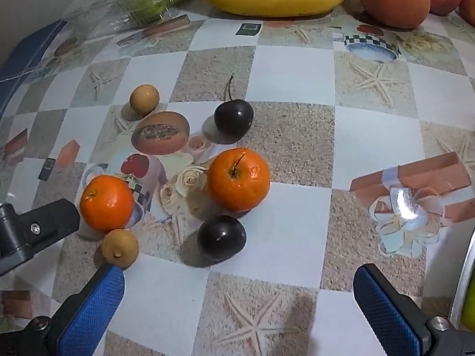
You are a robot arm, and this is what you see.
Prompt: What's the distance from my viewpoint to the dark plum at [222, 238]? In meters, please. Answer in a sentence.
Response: The estimated depth of the dark plum at [222, 238] from the camera is 0.143 meters.

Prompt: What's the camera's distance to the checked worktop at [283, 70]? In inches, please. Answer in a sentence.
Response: From where the picture was taken, the checked worktop at [283, 70] is about 7.9 inches away.

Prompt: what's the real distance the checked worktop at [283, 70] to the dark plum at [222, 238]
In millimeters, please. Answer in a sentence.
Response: The Euclidean distance from the checked worktop at [283, 70] to the dark plum at [222, 238] measures 141 millimeters.

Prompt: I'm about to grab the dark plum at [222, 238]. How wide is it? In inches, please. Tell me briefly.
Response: In reality, the dark plum at [222, 238] is 1.1 inches wide.

